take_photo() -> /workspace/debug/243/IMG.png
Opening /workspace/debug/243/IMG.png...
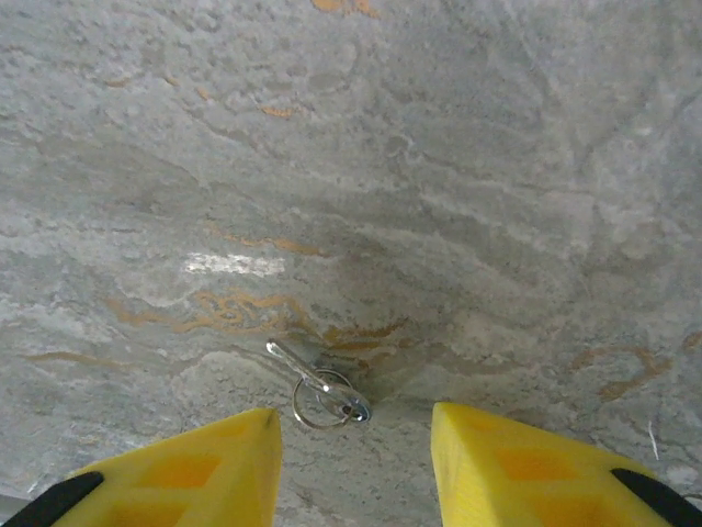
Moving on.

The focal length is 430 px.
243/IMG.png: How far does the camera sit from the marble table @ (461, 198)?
about 8.0 centimetres

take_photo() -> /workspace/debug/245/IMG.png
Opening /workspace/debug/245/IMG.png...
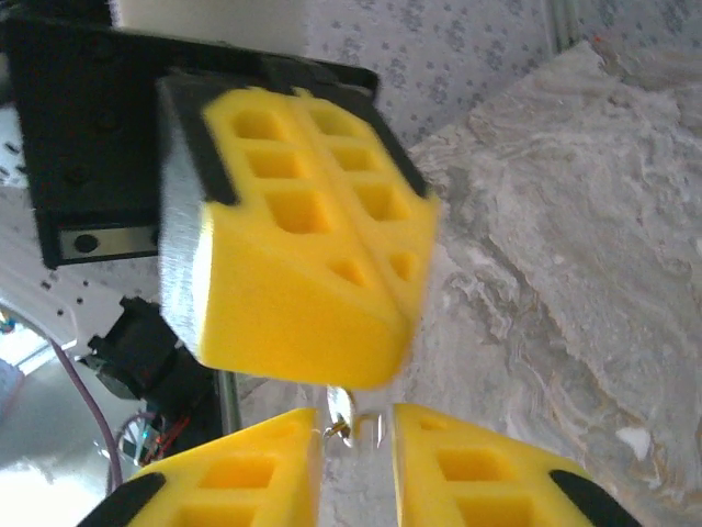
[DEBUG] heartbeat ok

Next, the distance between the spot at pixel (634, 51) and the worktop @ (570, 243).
about 38.7 centimetres

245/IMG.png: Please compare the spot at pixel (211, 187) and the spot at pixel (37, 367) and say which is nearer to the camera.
the spot at pixel (211, 187)

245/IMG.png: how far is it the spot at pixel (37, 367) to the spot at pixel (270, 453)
about 87.7 centimetres

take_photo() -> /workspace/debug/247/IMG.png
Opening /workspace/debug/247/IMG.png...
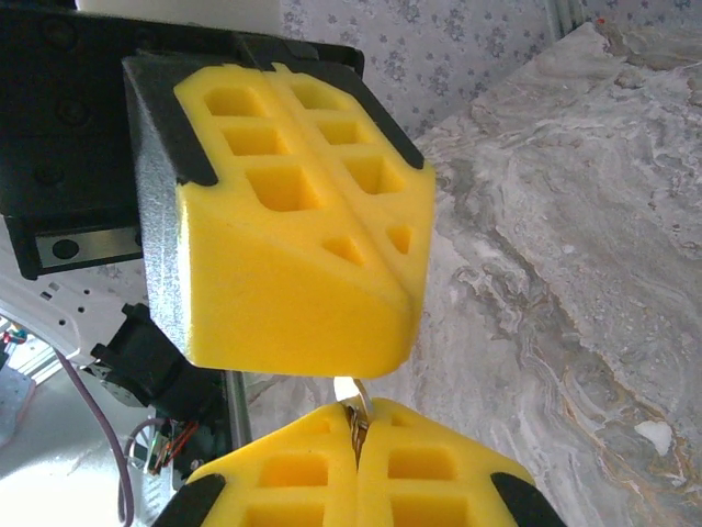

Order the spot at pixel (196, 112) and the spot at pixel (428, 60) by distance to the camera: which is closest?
the spot at pixel (196, 112)

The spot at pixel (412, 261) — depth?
about 6.8 centimetres

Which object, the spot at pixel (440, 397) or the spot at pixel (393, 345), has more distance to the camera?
the spot at pixel (440, 397)

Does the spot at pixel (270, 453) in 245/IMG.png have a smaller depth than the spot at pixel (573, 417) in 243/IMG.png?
yes

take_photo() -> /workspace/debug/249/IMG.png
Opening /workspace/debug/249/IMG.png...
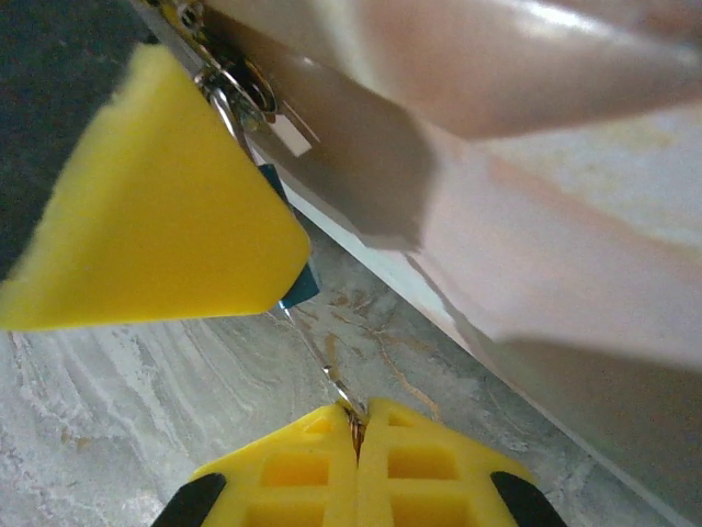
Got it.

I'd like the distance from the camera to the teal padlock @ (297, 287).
about 7.6 centimetres

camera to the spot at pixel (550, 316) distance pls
about 6.1 centimetres

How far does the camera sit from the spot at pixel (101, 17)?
about 4.3 centimetres

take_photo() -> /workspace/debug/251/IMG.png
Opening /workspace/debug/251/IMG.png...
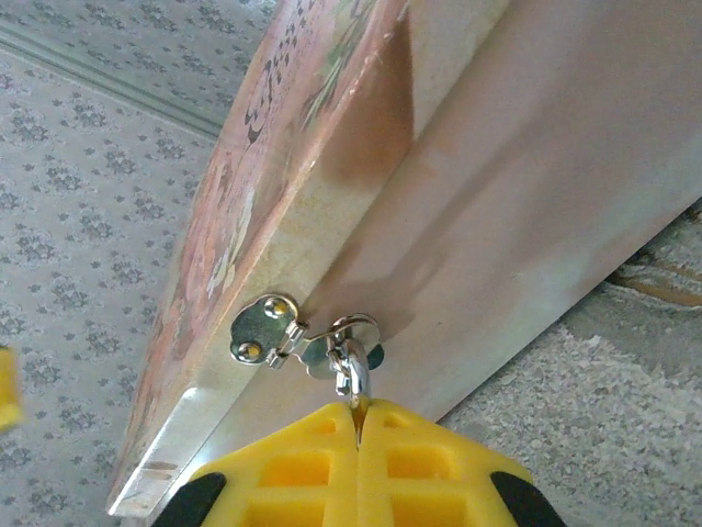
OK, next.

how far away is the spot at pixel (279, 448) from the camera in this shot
about 7.2 centimetres

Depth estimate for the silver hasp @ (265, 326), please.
about 9.2 centimetres

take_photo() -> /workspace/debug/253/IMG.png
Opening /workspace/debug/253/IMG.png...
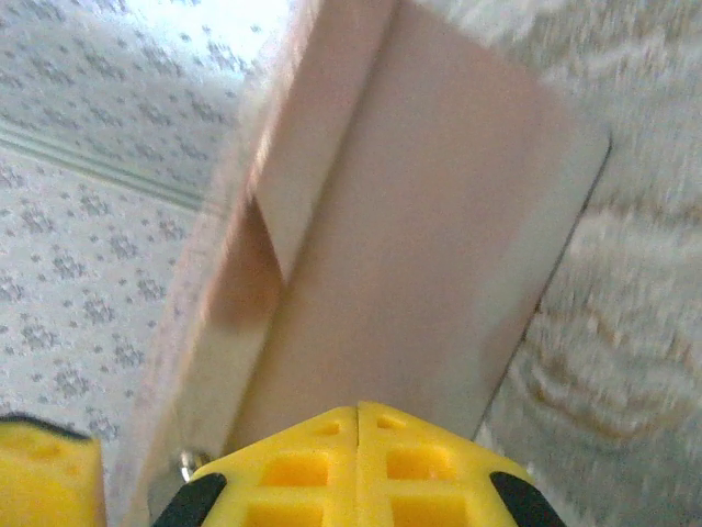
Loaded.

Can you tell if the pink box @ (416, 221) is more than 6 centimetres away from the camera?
yes

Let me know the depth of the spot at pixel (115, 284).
about 72.0 centimetres

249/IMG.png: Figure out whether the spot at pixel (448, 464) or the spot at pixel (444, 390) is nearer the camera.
the spot at pixel (448, 464)

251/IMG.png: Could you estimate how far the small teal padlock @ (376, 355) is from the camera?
about 10.7 centimetres

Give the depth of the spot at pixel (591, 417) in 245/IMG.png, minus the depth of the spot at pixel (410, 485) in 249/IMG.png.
24.6 centimetres

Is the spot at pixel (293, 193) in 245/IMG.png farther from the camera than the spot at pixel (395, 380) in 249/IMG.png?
no

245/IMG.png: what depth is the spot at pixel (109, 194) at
about 10.9 centimetres

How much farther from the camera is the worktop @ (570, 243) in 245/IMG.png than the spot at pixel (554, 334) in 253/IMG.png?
31.2 centimetres

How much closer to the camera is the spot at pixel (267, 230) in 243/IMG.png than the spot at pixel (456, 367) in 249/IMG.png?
2.5 centimetres

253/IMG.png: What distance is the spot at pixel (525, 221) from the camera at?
about 11.2 centimetres

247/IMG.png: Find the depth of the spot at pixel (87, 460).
about 54.4 centimetres

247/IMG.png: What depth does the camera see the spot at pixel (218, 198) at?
about 6.2 centimetres

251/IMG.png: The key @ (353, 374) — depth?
about 9.0 centimetres

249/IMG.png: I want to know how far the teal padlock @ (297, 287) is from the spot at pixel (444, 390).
about 6.0 centimetres

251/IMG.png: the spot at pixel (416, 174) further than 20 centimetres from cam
no

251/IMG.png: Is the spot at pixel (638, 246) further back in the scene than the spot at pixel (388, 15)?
yes

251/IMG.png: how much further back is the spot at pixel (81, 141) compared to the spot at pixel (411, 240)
about 60.1 centimetres

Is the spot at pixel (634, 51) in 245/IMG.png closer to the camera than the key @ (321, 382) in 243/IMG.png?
no

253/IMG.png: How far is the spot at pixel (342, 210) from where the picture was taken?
about 9.6 centimetres

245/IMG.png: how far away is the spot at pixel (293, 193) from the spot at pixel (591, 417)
about 31.9 centimetres

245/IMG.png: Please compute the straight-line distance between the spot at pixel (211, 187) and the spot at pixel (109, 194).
about 5.8 centimetres

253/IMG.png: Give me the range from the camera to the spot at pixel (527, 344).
about 11.9 centimetres

